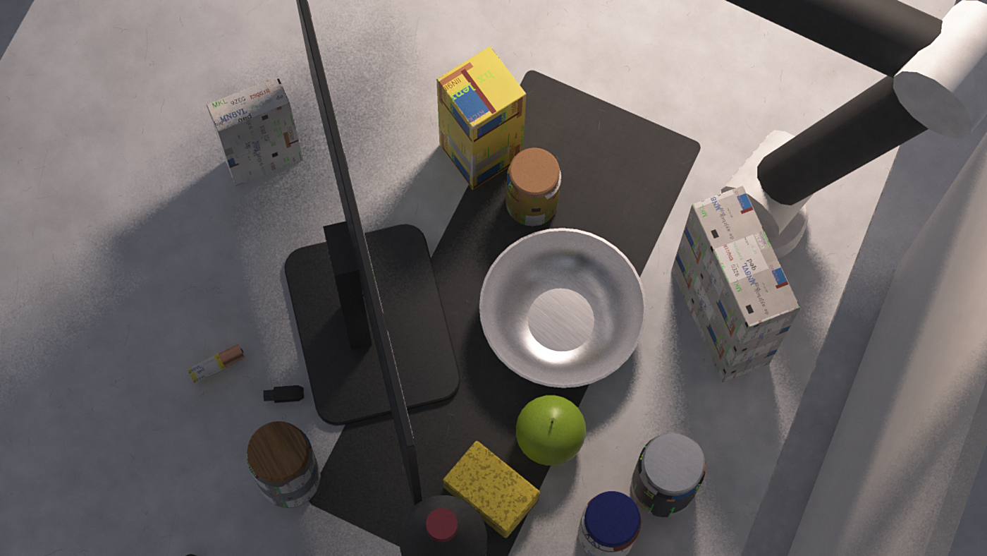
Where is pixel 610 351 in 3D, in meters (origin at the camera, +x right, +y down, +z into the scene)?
(0.135, 0.085, 2.138)

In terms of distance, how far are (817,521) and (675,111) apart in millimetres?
814

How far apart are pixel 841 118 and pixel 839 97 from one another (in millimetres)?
450

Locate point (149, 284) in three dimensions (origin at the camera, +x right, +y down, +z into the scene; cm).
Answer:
(-40.4, 0.8, 217.8)

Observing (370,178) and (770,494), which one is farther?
(770,494)

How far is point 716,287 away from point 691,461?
190 millimetres

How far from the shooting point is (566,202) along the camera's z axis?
7.269 ft

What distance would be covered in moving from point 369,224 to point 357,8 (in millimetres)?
285

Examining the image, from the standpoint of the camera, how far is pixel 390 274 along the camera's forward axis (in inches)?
85.60

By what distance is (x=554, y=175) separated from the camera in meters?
2.114

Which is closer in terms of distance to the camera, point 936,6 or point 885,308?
point 936,6

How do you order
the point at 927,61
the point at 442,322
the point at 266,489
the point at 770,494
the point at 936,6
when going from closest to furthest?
the point at 927,61 → the point at 266,489 → the point at 442,322 → the point at 936,6 → the point at 770,494

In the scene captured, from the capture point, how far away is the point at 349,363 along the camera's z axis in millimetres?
2140

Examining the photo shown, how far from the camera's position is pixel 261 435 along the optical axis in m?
1.980

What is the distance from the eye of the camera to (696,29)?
2.290 meters

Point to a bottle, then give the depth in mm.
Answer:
[443, 529], 1776 mm

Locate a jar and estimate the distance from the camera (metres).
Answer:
(609,525), 1.995 metres

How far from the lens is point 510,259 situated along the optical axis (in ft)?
7.056

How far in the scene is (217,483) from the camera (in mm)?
2104
